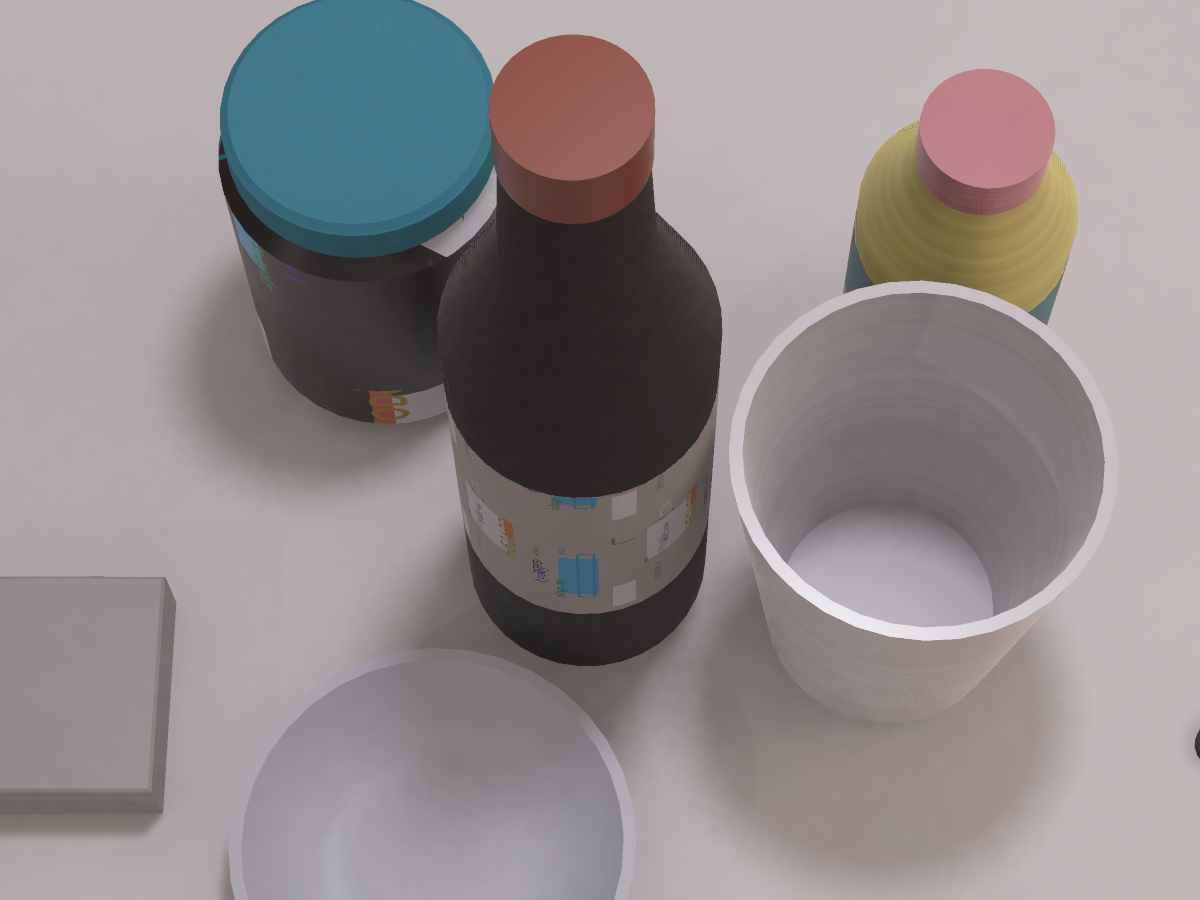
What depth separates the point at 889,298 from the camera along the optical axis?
2.122 feet

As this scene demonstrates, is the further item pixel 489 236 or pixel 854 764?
pixel 854 764

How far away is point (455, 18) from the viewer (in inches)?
31.16

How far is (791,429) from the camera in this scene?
2.213 feet

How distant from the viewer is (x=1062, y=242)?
0.662 m

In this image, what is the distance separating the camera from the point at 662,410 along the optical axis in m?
0.590

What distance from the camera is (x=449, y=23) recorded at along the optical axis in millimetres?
665

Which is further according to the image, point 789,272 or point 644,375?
point 789,272

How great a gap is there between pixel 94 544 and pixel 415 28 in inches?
6.47

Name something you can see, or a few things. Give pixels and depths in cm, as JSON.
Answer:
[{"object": "jar", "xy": [357, 194], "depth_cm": 64.8}]

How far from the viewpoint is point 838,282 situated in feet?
2.492

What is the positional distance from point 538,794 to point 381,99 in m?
0.174

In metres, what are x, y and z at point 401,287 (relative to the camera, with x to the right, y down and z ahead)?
(-0.046, -0.038, 0.667)

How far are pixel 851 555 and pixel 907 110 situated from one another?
0.132 metres

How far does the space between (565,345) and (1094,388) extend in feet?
0.443

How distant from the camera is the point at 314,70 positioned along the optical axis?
0.660 meters

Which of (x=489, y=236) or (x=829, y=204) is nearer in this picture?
(x=489, y=236)

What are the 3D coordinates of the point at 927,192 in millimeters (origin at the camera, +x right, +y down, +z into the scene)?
(74, -58, 647)
